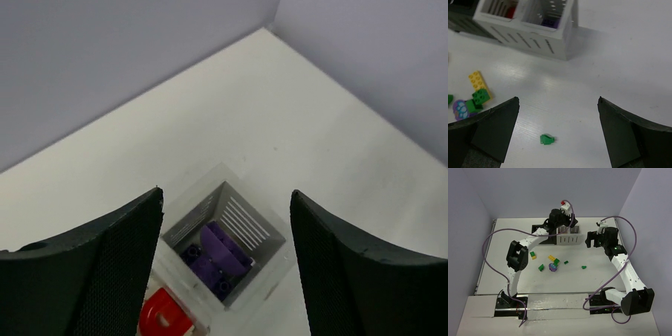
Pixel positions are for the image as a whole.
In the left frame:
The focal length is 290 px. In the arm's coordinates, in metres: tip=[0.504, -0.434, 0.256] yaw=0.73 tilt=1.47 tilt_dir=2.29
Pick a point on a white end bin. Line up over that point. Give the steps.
White end bin: pixel (261, 265)
Going straight down, the gripper lands at: (199, 270)
Error right in the image ≈ 0.048 m
Error up in the image ≈ -0.007 m
Image right, in the arm's axes = (cos(yaw), sin(yaw)) = (cos(0.73), sin(0.73)) = (0.745, 0.667)
Image up, in the arm's axes = (-sin(yaw), cos(yaw)) = (-0.667, 0.745)
Move = error right × image right + error up × image up = 0.048 × (0.745, 0.667) + (-0.007) × (-0.667, 0.745) = (0.040, 0.027) m
Target = tip + move = (0.504, -0.434) + (0.040, 0.027) = (0.544, -0.407) m
Distance to move = √(0.040² + 0.027²) = 0.048 m
Lined up before moving (within 0.02 m)? 0.048 ≥ 0.02, so no
